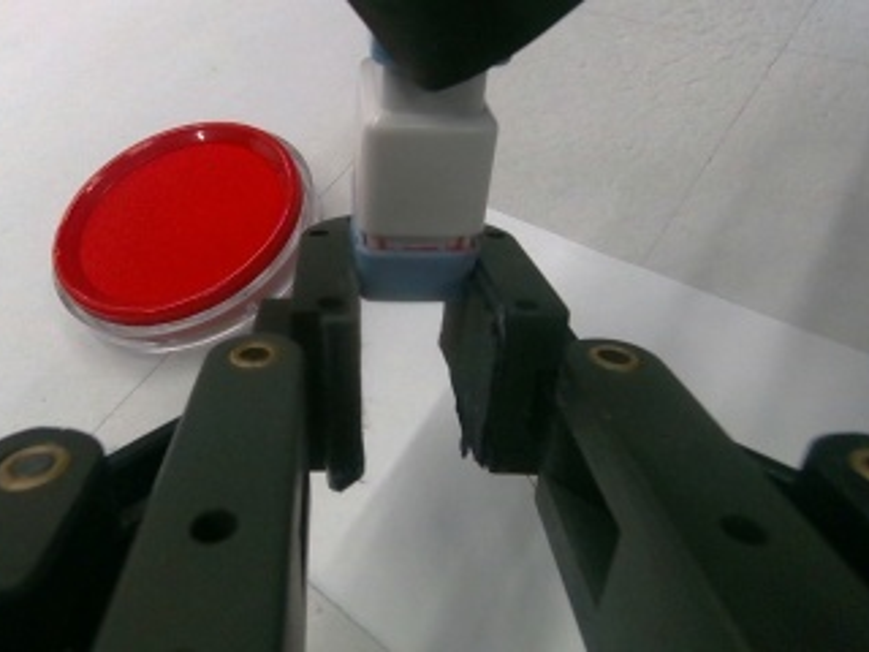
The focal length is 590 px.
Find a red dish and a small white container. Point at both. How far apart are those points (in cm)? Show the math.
Red dish: pixel (180, 232), depth ≈ 17.0 cm
Small white container: pixel (424, 156), depth ≈ 6.9 cm
Gap across the image ≈ 6.0 cm
Depth gap = 17.0 - 6.9 = 10.1 cm
Total distance = √(gap across the image² + depth gap²) = √(6.0² + 10.1²) = 11.7 cm
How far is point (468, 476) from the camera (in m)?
0.128
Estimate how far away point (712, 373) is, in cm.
12.9
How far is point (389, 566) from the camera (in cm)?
12.1
